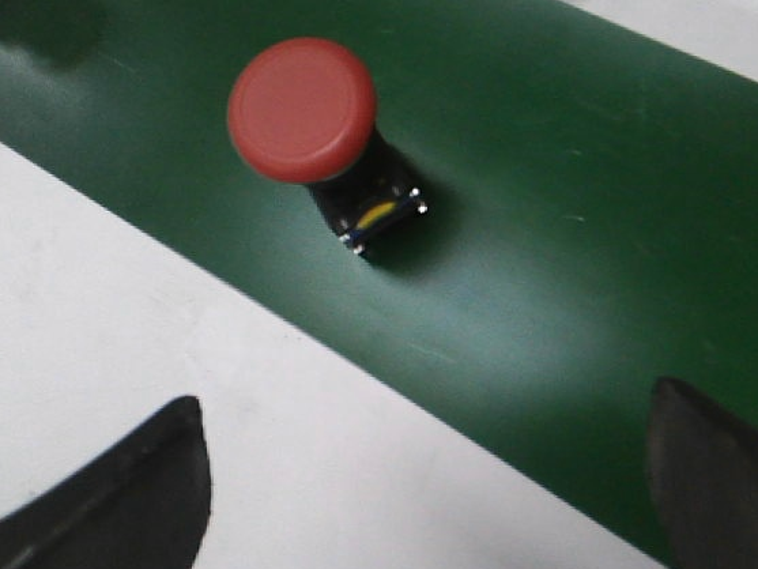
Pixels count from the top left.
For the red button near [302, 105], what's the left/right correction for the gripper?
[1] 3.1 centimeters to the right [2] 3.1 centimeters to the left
2
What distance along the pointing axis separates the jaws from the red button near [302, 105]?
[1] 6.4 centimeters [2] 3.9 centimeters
1
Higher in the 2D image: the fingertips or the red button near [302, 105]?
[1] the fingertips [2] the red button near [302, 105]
2
